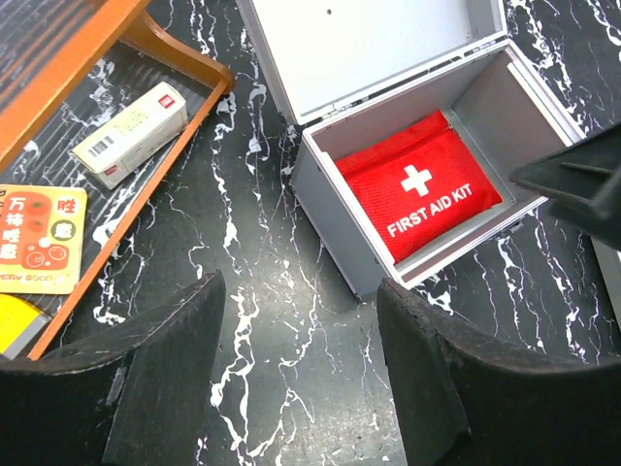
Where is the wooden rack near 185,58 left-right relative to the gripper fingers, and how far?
I'd say 133 millimeters left.

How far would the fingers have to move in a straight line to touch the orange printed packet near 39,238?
331 millimeters.

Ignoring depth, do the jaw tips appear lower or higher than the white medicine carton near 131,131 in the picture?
The jaw tips are lower in the picture.

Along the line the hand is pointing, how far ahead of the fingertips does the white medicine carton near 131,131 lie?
Roughly 226 millimeters.

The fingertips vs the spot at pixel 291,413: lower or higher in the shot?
The fingertips are higher in the shot.

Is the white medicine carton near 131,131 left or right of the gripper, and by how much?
Probably 165 millimeters left.

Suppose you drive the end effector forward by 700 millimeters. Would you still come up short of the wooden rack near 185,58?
no

